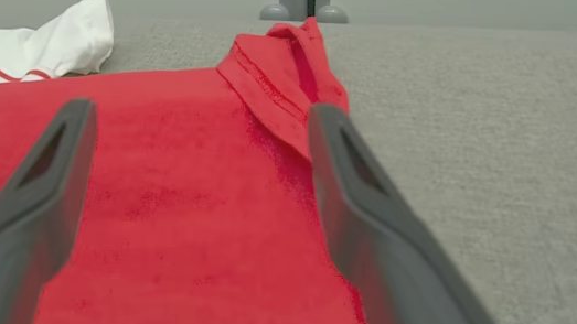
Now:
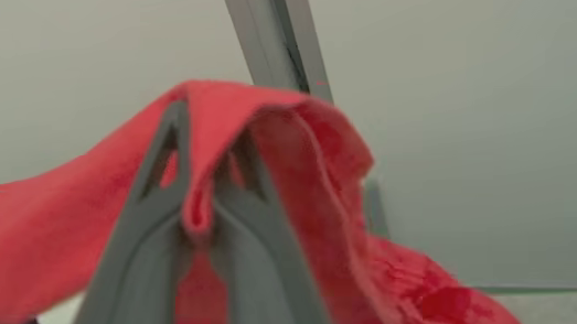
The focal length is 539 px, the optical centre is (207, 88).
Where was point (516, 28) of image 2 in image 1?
out of view
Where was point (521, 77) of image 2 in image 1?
out of view
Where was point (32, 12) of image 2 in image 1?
out of view
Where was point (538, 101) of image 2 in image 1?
out of view
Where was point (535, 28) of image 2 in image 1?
out of view
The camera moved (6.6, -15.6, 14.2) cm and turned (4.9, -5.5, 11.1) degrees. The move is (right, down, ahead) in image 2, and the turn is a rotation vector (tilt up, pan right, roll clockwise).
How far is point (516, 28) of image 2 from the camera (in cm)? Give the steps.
Same point in image 1: out of view, so can't triangulate
Depth ≈ 40.1 cm
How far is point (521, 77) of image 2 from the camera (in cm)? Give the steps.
Same point in image 1: out of view, so can't triangulate
Depth ≈ 42.1 cm
